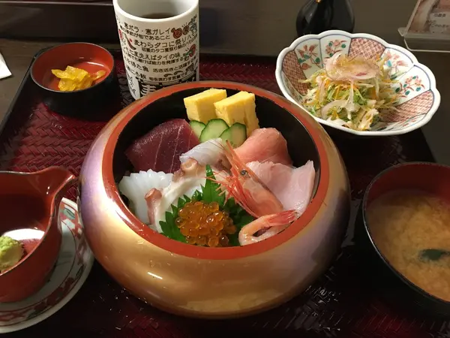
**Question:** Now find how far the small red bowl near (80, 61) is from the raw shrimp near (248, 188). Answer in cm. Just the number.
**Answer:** 24.5

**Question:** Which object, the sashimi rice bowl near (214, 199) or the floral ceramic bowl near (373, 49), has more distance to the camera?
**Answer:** floral ceramic bowl

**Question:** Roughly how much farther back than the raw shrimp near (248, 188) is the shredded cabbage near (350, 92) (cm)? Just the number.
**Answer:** 11.9

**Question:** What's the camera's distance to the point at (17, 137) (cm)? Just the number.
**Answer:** 54.8

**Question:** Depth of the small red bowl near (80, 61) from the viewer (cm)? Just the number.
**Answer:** 59.1

